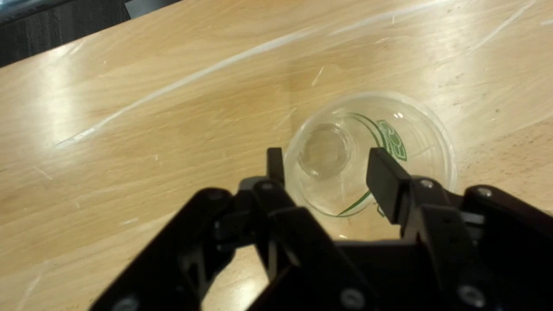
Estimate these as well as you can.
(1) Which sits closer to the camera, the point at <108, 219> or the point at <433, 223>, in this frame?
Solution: the point at <433, 223>
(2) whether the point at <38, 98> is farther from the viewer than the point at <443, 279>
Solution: yes
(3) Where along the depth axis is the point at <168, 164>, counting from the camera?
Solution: approx. 27 centimeters
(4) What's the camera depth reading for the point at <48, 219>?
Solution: approx. 27 centimeters
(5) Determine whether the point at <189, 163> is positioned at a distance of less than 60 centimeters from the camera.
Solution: yes
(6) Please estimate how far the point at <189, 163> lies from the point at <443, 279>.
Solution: approx. 23 centimeters
